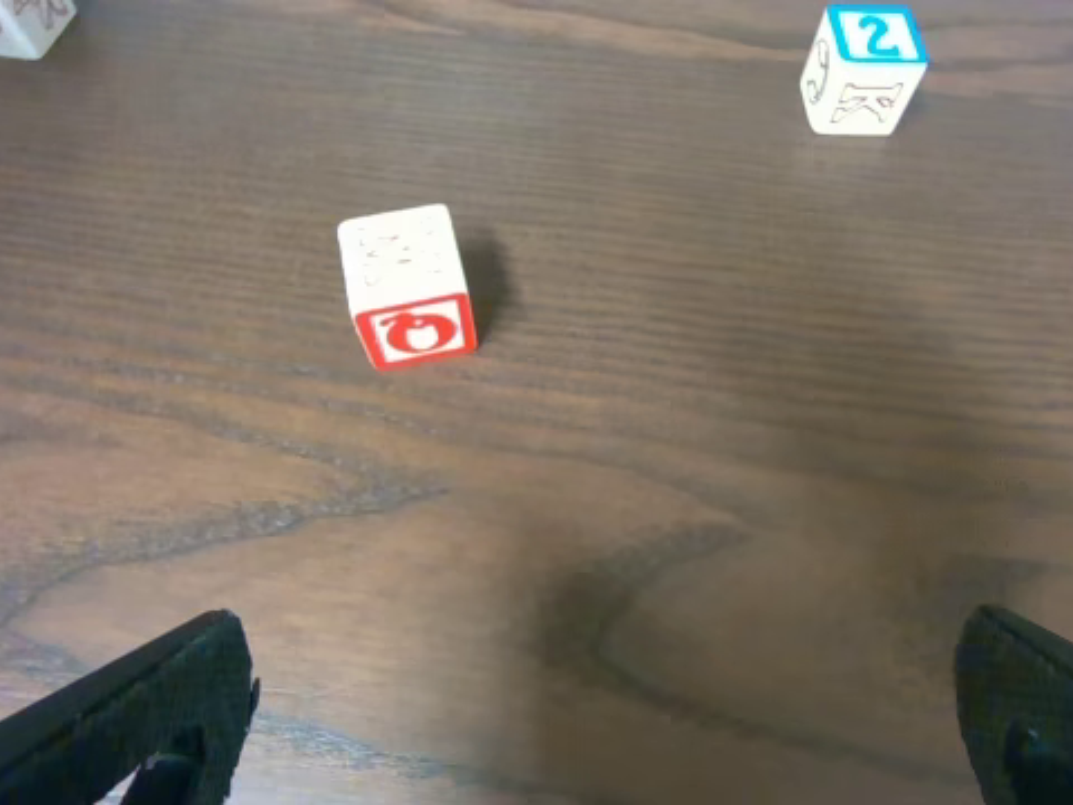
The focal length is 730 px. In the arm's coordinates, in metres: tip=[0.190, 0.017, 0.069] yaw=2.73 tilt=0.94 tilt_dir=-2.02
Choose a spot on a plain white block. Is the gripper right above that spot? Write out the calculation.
Plain white block: at (14, 41)
Where the gripper would land: (577, 724)
Gap right in the picture ≈ -0.198 m
Gap up in the picture ≈ 0.214 m
Picture right, in the arm's axes = (cos(yaw), sin(yaw)) = (cos(2.73), sin(2.73)) = (-0.916, 0.400)
Picture up, in the arm's axes = (-sin(yaw), cos(yaw)) = (-0.400, -0.916)
Move = gap right * picture right + gap up * picture up = -0.198 * (-0.916, 0.400) + 0.214 * (-0.400, -0.916) = (0.096, -0.275) m
New position = tip + move = (0.190, 0.017) + (0.096, -0.275) = (0.286, -0.258) m
Distance to move = sqrt(0.096^2 + (-0.275)^2) = 0.291 m
Lined up (within 0.02 m)? 0.291 >= 0.02, so no
